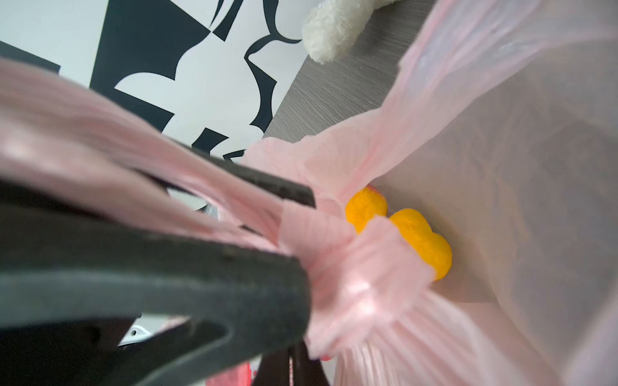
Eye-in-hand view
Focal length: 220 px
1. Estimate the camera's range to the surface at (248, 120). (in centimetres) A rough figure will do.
53cm
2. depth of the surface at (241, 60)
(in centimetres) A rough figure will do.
44cm
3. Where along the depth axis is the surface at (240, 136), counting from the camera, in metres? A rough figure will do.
0.55m
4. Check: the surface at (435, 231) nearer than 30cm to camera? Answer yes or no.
yes
